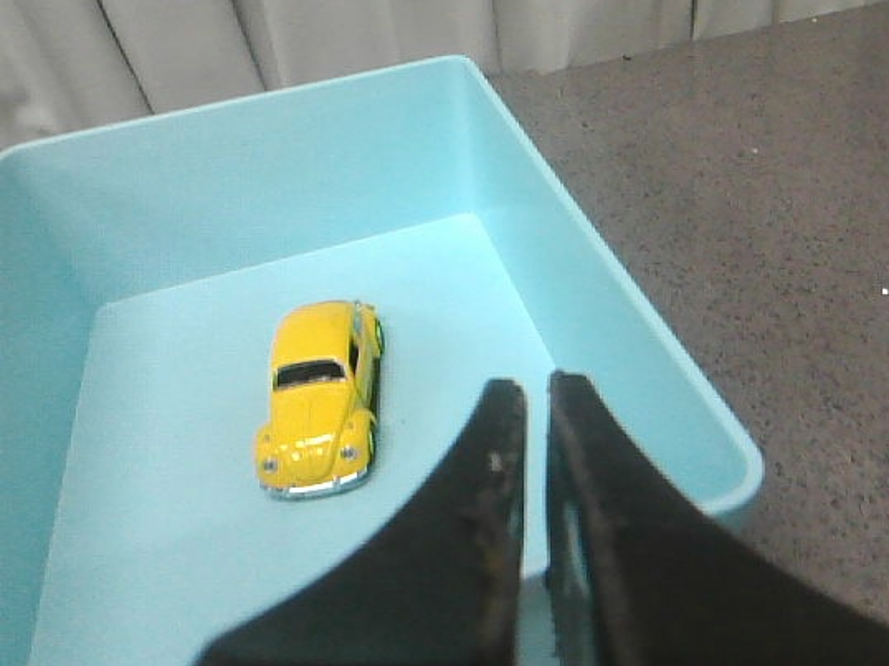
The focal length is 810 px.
the car grip opening ... 4.5 cm
max dimension of the car ... 8.7 cm
the blue box/the car closer to camera ... The car
line length the car at <318, 433> to the blue box at <162, 238> ... 18.2 cm
